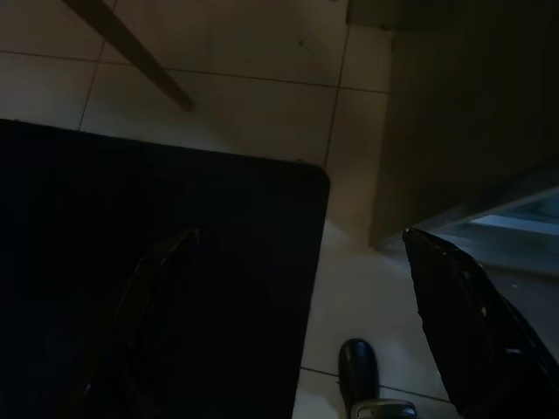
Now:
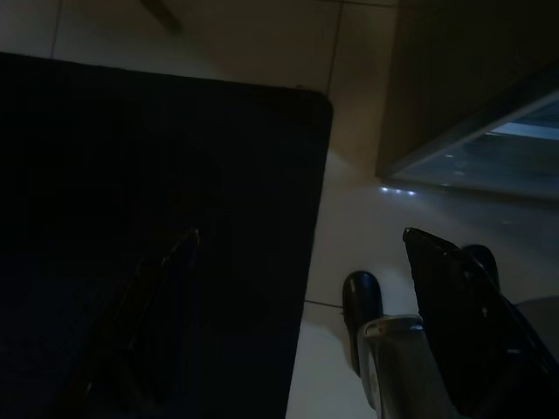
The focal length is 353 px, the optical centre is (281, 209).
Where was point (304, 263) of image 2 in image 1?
[301, 329]
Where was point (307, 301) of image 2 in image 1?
[302, 368]
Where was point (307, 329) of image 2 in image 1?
[303, 398]
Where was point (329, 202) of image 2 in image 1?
[326, 270]
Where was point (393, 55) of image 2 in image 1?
[385, 135]
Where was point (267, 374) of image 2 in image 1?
out of view
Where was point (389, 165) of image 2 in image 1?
[380, 238]
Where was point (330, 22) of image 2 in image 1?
[328, 104]
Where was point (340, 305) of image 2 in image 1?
[336, 374]
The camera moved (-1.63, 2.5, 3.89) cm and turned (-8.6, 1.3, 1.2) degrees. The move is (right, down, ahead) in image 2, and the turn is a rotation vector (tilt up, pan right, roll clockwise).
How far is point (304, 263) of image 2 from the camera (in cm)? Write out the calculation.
Same point in image 1: (301, 329)
Lens distortion: small
With the camera's turn undone = (301, 329) rotated by (8.6, -1.3, -1.2) degrees = (294, 272)
Disparity in x = 294 - 304 = -10 px
Pixels from centre = 294 - 281 = 13 px
Depth = (focal length * move right - pixels from centre * move ahead) / disparity = (353 * (-1.63) - 13 * 3.89) / (-10) = (-575.39 - 50.57) / (-10) = -625.96 / (-10) = 62.6 cm
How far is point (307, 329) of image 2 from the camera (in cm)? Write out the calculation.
Same point in image 1: (303, 398)
Lens distortion: small
With the camera's turn undone = (303, 398) rotated by (8.6, -1.3, -1.2) degrees = (297, 334)
Disparity in x = 297 - 307 = -10 px
Pixels from centre = 297 - 281 = 16 px
Depth = (focal length * move right - pixels from centre * move ahead) / disparity = (353 * (-1.63) - 16 * 3.89) / (-10) = (-575.39 - 62.24) / (-10) = -637.63 / (-10) = 63.8 cm
